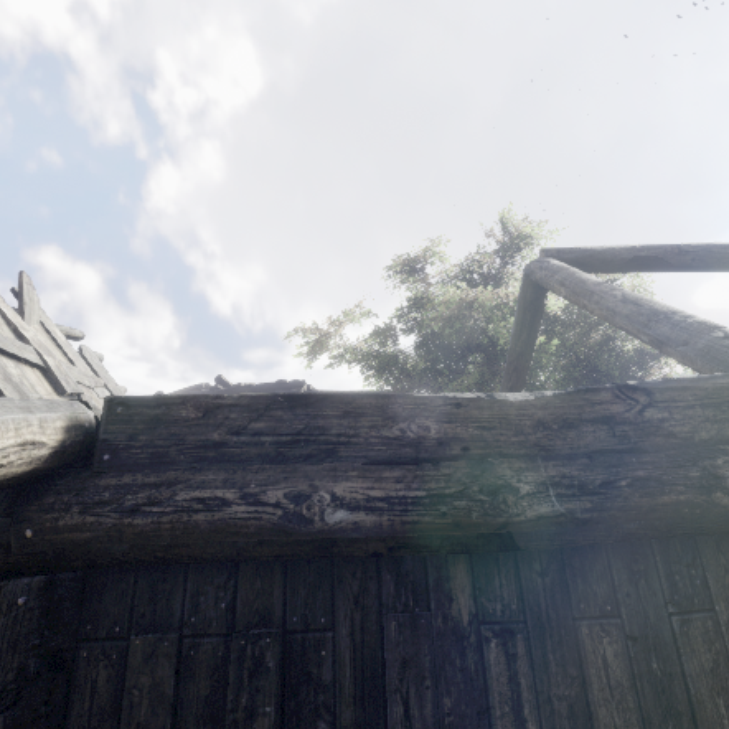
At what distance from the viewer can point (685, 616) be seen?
104 inches

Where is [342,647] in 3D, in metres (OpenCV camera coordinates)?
(-0.10, 1.35, 2.61)

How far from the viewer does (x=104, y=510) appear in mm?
2632

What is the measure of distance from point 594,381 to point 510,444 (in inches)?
547

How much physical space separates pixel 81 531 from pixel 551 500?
2.30 m

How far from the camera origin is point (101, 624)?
8.56 feet

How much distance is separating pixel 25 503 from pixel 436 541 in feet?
6.57

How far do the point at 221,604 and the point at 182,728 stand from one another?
0.51 m

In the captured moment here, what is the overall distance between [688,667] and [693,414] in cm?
125

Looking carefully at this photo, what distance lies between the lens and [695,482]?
8.96 ft

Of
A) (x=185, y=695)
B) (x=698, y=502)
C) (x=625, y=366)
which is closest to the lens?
(x=185, y=695)

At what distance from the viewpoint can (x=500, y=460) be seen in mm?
2848

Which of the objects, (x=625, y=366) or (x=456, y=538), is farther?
(x=625, y=366)

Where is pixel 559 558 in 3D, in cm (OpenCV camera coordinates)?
(100, 99, 274)

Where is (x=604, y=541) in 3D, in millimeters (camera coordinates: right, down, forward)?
(1242, 911, 2747)

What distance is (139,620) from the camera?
262cm

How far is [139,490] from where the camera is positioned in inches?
106

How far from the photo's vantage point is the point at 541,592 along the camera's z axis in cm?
269

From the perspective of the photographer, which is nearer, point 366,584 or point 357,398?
point 366,584

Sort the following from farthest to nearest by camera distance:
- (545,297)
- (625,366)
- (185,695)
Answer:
(625,366) > (545,297) > (185,695)

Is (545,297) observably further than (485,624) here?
Yes

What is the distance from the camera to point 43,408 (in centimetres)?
263

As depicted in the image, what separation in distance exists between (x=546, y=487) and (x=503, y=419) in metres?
0.42
